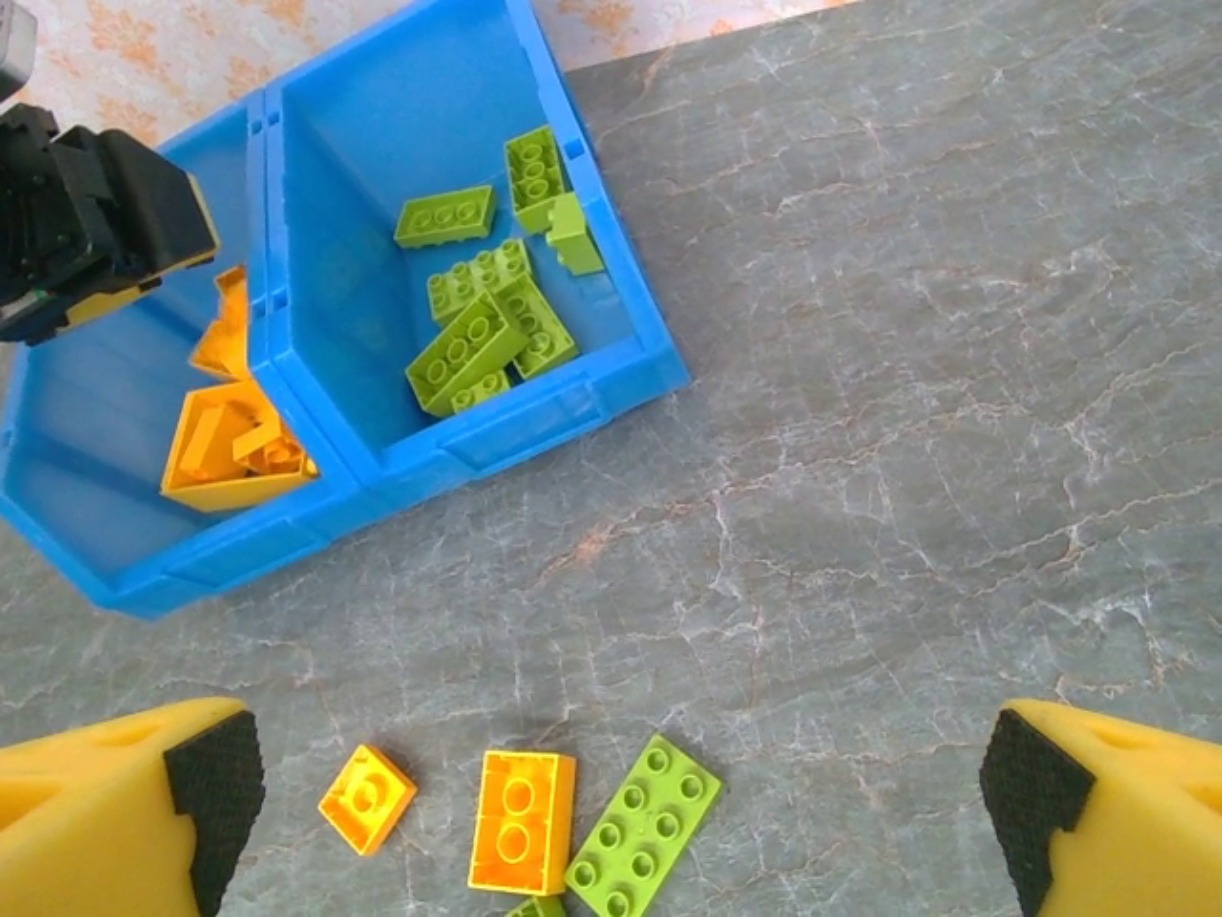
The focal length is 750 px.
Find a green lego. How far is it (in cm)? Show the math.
Pixel: (646, 826)
Endpoints: (606, 811), (677, 855)
Size in the image = √((677 − 606)² + (855 − 811)²) = 84 px
True size ≈ 3.1 cm
Distance = focal length × true size ÷ size in the image = 750 × 3.1 ÷ 84 = 27.7 cm
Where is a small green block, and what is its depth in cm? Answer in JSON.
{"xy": [461, 214], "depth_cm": 45.6}
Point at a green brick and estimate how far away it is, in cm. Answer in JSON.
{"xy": [478, 344], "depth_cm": 38.1}
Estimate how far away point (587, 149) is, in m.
0.297
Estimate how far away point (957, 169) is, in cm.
36.9
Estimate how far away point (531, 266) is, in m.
0.422
